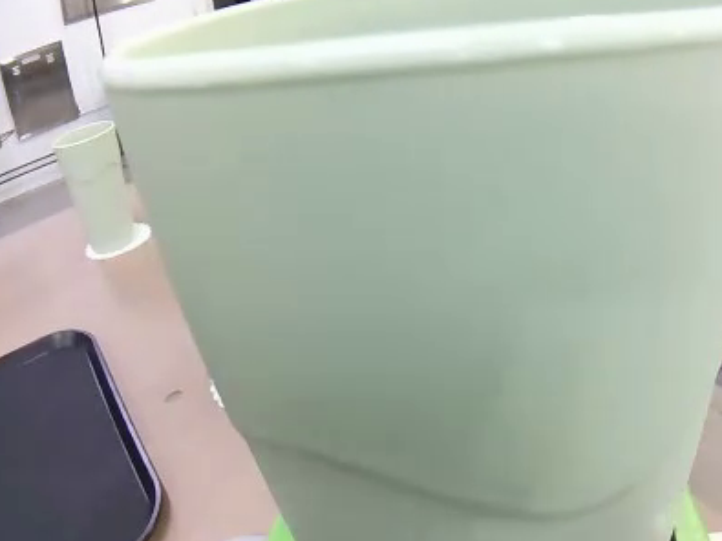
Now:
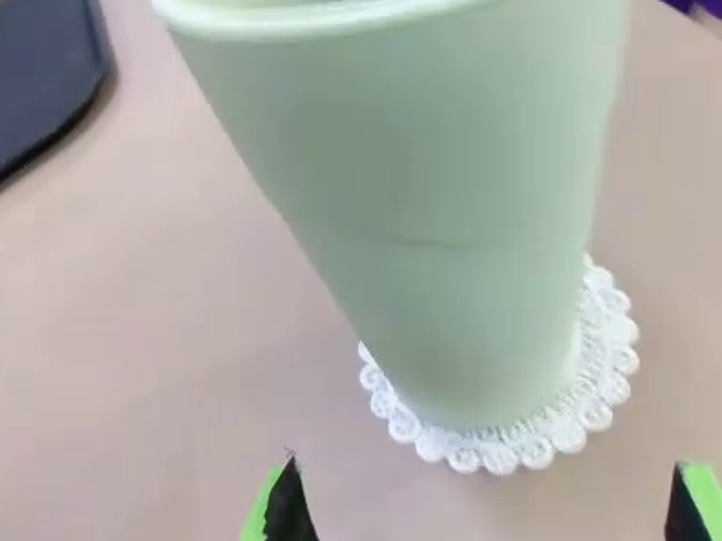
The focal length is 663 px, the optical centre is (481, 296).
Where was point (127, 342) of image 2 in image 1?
out of view
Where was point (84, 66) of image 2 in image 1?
[127, 477]
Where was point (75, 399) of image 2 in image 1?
out of view
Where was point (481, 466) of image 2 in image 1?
out of view
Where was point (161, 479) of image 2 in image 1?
out of view
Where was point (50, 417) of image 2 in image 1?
out of view
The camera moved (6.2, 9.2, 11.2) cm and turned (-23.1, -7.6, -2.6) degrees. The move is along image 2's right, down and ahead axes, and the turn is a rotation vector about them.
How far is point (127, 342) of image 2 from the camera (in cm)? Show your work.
Match in image 1: out of view, so can't triangulate
Depth by eye ≈ 25.0 cm
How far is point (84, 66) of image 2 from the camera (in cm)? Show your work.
Match in image 1: (127, 477)
Lens distortion: too large to triangulate
Depth by eye ≈ 37.7 cm
